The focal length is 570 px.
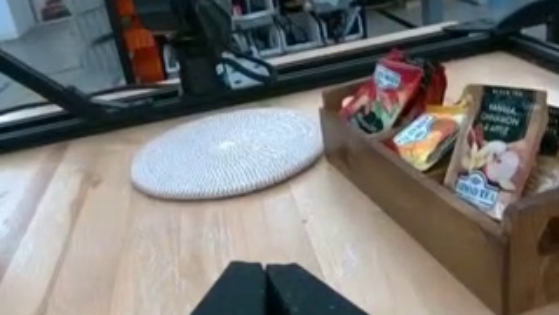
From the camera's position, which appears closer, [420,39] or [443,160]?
[443,160]

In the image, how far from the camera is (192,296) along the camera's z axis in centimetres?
36.4

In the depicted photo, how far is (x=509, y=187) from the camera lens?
313 mm

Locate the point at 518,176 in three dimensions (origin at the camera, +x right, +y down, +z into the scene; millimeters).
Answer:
(121, 10, 309)

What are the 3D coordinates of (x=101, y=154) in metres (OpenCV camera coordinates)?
(-0.200, -0.004, 0.617)

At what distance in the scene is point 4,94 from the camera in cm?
329.7

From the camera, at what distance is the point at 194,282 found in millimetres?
378

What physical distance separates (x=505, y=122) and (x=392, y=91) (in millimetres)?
132

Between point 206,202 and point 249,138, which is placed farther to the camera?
point 249,138

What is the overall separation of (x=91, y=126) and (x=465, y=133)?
0.472 meters

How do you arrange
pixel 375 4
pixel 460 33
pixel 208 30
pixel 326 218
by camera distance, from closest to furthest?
pixel 326 218 → pixel 208 30 → pixel 460 33 → pixel 375 4

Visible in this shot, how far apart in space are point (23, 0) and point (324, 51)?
4.139 metres

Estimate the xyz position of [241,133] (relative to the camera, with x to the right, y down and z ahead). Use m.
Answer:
(-0.043, -0.026, 0.605)

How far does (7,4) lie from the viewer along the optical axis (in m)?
4.202

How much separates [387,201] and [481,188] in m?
0.097

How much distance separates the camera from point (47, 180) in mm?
570

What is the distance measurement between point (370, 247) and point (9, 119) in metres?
0.543

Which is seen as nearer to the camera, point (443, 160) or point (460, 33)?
point (443, 160)

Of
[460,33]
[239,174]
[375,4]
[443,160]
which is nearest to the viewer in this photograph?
[443,160]

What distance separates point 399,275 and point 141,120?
1.405ft

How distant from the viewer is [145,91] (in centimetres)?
73.5

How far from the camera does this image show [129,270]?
0.400 meters

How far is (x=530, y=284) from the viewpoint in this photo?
0.308 meters
